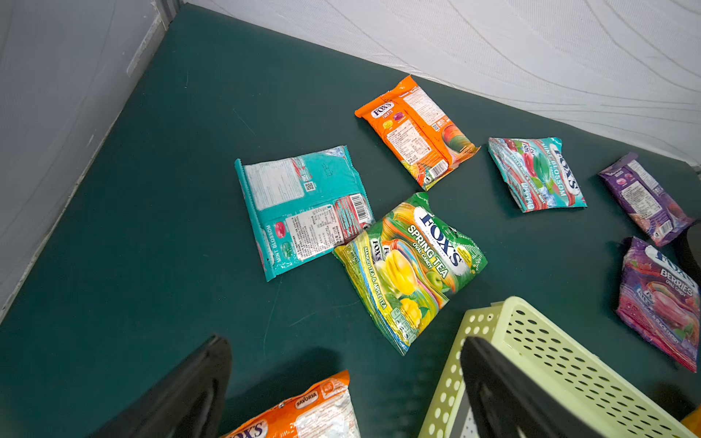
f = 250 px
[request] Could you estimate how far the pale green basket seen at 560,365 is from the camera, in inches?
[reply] It's about 10.8 in away.
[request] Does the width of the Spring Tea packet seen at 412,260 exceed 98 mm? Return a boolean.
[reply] true
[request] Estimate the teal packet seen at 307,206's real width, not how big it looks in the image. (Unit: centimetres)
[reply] About 14.6 cm across.
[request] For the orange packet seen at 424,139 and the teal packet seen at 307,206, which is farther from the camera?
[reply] The orange packet, by depth.
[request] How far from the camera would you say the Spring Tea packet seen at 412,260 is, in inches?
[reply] Its depth is about 12.0 in.
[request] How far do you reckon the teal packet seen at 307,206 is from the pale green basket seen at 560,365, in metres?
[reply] I'd say 0.334 m.
